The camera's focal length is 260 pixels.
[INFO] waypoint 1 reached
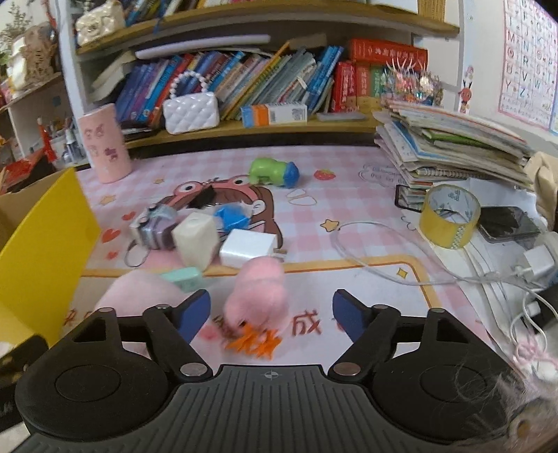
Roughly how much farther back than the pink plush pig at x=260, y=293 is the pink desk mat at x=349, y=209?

16.4 centimeters

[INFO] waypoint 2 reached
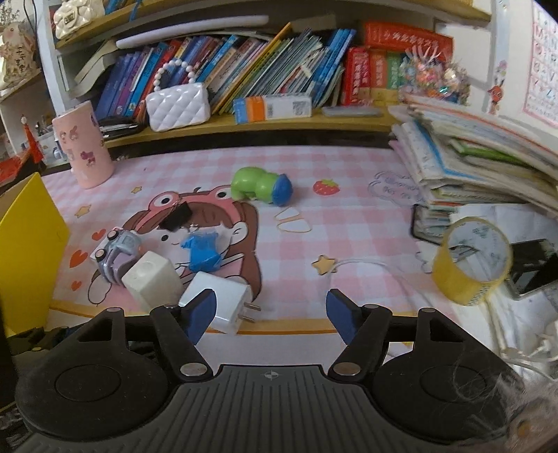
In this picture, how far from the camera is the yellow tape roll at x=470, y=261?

23.0 centimeters

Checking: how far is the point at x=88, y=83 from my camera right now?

40.9 centimeters

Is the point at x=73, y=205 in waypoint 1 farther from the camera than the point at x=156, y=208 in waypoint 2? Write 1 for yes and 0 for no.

0

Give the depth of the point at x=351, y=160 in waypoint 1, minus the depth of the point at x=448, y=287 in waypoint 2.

27.3 centimeters

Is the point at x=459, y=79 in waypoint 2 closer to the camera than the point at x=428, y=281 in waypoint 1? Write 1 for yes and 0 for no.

0

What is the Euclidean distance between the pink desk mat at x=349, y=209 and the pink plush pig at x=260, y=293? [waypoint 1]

21.6 centimeters

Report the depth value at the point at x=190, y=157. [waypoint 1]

52.7 centimeters

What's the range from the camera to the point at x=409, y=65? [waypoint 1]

44.9 centimeters

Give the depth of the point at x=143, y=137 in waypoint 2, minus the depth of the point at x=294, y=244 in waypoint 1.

17.6 centimeters

